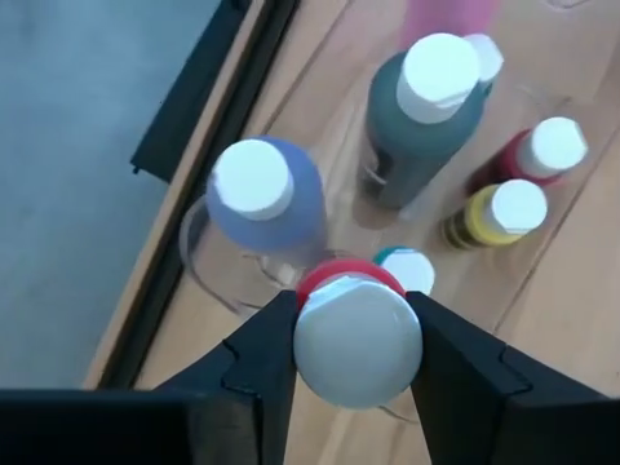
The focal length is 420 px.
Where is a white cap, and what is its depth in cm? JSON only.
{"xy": [439, 66], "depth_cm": 14.9}
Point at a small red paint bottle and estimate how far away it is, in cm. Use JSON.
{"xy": [545, 149], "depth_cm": 20.5}
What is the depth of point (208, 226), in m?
0.319
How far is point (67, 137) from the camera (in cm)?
123.6
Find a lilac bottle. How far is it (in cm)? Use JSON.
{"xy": [264, 189], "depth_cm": 15.1}
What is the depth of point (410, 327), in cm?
8.5
